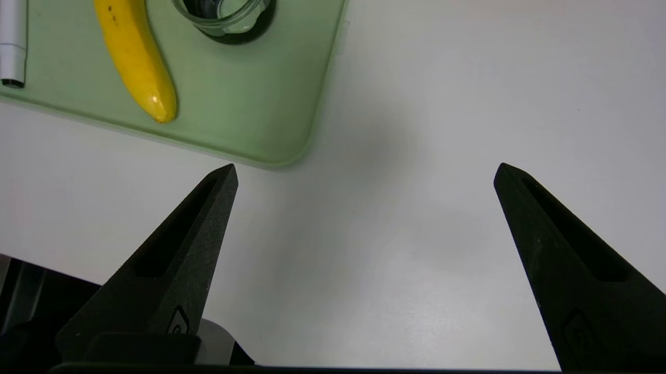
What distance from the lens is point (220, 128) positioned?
299 mm

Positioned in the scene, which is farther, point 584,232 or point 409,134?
point 409,134

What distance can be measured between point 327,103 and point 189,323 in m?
0.238

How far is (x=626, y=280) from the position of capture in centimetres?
7.2

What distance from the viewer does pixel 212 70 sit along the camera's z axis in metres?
0.301

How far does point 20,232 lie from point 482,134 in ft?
1.413

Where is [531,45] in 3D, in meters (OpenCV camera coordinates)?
(0.161, -0.119, 0.276)

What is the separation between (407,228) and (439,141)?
7.8cm

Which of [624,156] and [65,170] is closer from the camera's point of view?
[624,156]

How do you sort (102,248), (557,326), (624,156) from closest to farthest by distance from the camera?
1. (557,326)
2. (624,156)
3. (102,248)

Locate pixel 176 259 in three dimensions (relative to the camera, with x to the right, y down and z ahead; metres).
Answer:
(-0.036, 0.016, 0.076)

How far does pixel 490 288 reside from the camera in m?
0.273

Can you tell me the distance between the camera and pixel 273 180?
29.4cm

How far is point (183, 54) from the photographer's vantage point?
0.998ft

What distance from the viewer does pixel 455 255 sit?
0.908 ft

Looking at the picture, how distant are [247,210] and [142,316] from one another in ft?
0.775

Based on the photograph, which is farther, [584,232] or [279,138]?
[279,138]

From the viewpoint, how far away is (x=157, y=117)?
28.0cm

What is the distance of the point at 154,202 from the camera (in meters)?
0.304

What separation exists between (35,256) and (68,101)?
15.0 cm

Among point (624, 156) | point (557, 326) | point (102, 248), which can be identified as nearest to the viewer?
point (557, 326)

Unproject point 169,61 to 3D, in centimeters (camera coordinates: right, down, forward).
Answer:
(-15.1, -11.6, 30.5)

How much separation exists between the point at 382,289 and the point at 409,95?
0.540 ft
